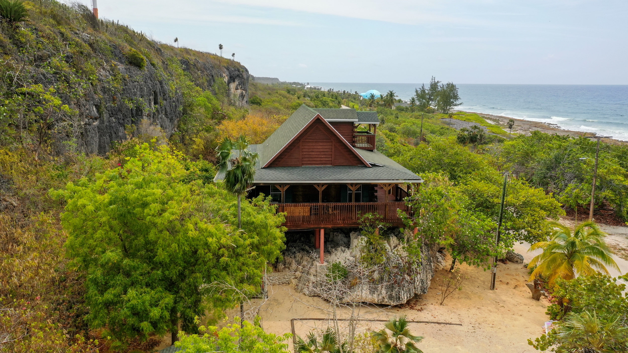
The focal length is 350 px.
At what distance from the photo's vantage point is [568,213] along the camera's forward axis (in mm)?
34406

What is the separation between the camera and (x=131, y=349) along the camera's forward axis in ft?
45.0

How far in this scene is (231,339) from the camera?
8.57 meters

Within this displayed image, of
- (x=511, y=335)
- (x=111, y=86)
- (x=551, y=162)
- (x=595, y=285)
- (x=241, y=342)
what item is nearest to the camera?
(x=241, y=342)

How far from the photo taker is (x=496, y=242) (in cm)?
1933

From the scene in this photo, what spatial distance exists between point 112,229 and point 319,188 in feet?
32.3

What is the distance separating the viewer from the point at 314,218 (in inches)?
731

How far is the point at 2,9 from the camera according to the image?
17547 millimetres

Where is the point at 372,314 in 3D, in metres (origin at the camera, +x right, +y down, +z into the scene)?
(2.92, 6.95, 17.39)

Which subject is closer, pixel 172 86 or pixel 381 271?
pixel 381 271

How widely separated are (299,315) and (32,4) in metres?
24.7

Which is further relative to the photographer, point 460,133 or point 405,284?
point 460,133

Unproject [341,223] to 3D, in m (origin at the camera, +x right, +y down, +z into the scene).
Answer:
(1.47, 2.52, 18.61)

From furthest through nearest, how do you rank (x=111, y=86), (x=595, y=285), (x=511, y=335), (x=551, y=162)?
(x=551, y=162) > (x=111, y=86) > (x=511, y=335) > (x=595, y=285)

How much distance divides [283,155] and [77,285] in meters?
11.4

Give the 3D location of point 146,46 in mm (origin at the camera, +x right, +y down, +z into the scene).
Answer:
(-17432, -13567, 35969)

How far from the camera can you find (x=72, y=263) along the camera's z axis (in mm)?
11633

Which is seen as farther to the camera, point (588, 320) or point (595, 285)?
point (595, 285)

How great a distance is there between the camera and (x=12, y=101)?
16.0 metres

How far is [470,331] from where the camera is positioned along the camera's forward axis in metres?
16.0

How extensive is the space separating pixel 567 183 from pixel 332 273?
2833cm

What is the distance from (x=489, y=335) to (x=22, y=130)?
23.5 metres

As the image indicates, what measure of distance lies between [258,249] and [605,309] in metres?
12.5
